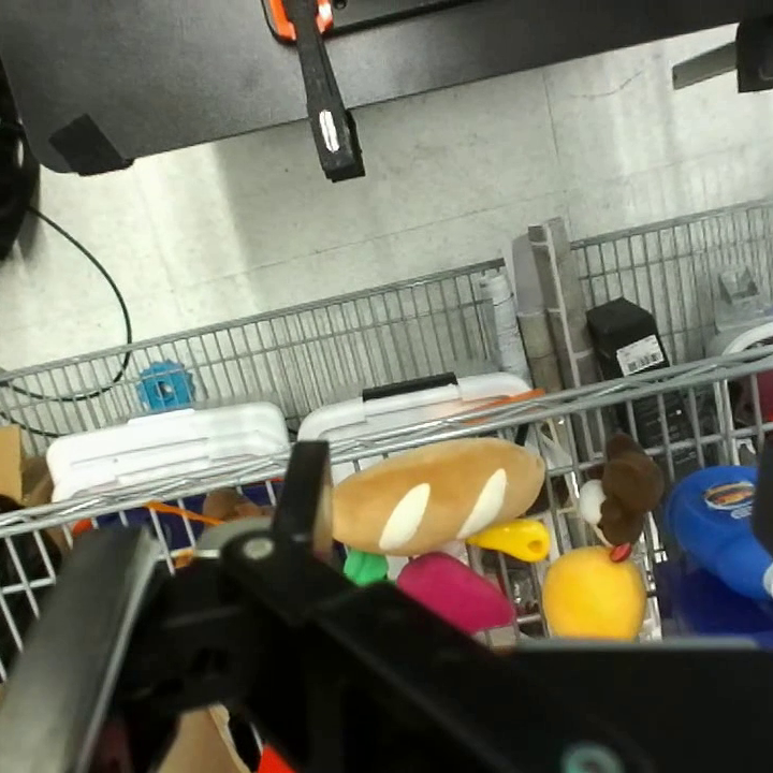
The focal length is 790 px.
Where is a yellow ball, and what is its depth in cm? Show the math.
Pixel: (595, 593)
Edge pixels: (542, 590), (646, 595)
Span in pixels = √((646 − 542)² + (595 − 590)²) = 104 px
Actual span ≈ 6.4 cm
Depth = focal length × actual span ÷ span in pixels = 790 × 6.4 ÷ 104 = 48.6 cm
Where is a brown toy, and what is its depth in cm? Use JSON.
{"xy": [631, 487], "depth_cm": 47.8}
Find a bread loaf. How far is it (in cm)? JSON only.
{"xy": [438, 495], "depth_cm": 46.3}
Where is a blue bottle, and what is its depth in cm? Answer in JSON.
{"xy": [722, 531], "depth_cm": 45.6}
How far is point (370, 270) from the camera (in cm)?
120.3
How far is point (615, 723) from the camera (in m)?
0.08
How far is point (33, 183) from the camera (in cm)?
113.6
